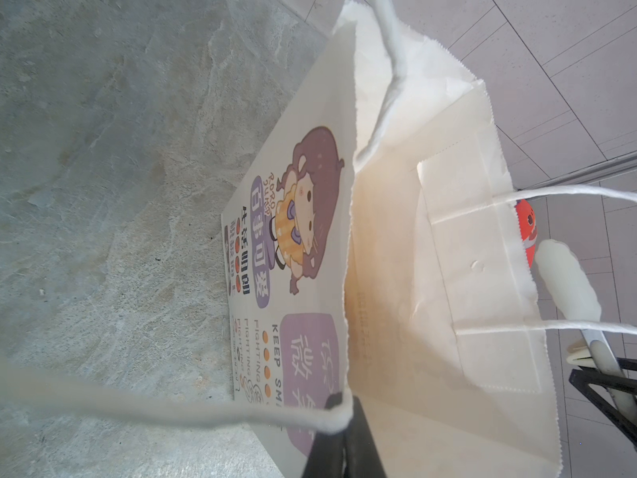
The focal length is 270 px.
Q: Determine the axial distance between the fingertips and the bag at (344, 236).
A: 27 mm.
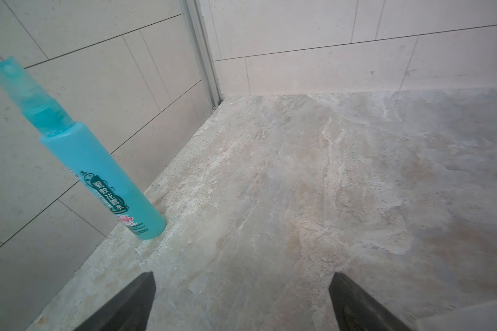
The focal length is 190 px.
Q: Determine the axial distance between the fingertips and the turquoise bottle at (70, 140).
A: 72 mm.
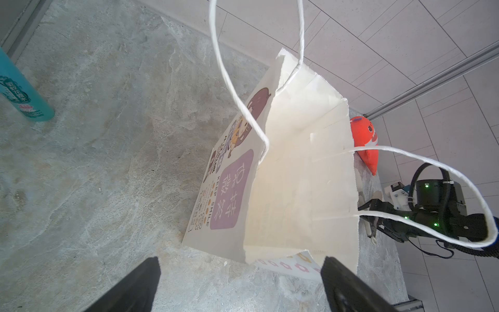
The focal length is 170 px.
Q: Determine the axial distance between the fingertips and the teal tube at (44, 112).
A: 229 mm.
